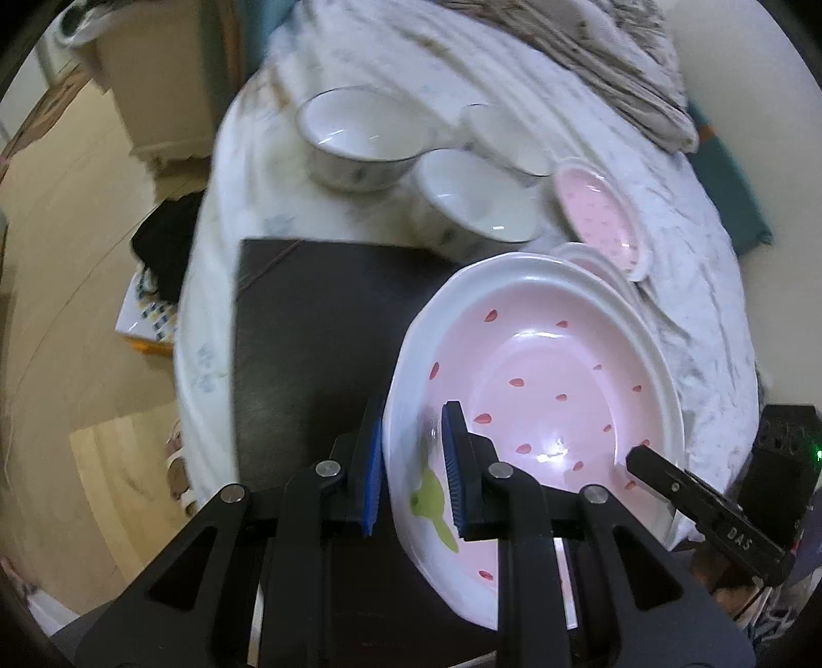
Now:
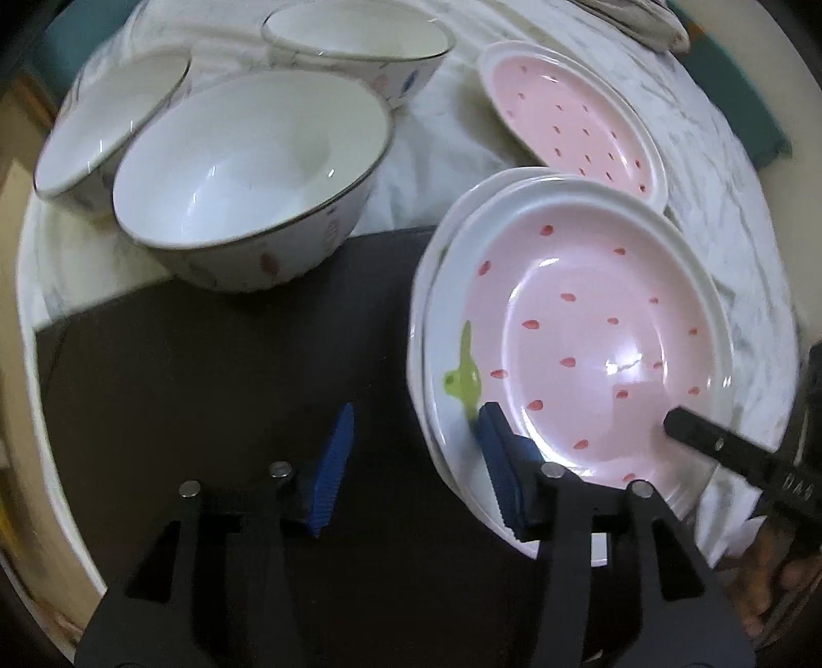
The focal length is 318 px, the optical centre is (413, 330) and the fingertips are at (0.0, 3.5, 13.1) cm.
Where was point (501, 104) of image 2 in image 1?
[564, 202]
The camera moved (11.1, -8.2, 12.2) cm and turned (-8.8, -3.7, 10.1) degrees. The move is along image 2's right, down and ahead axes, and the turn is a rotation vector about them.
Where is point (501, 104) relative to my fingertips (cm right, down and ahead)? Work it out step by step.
Same point in image 1: (564, 202)
Lens distortion: too large to triangulate
Depth ≈ 17.0 cm
Right of the camera ≈ 6.0 cm
Down from the camera ≈ -15.4 cm
Offset = (right, down, depth) − fingertips = (6.0, -15.4, 17.0) − (0.0, 3.5, 13.1) = (6.0, -18.9, 3.9) cm
Between the fingers? no
